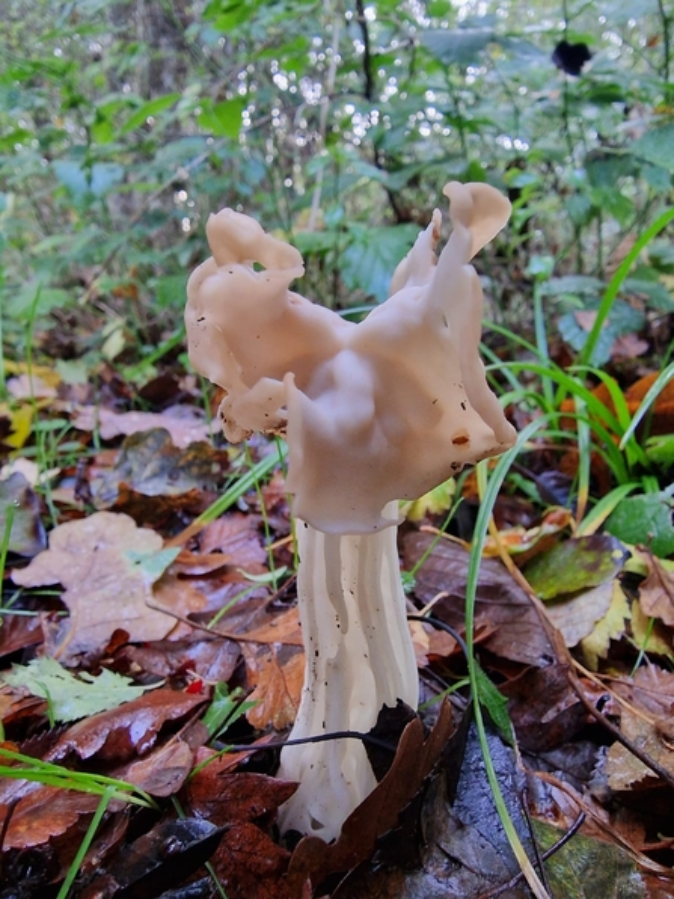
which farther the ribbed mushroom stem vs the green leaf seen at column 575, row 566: green leaf
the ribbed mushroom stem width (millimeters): 20
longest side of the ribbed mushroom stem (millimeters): 63
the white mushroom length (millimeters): 108
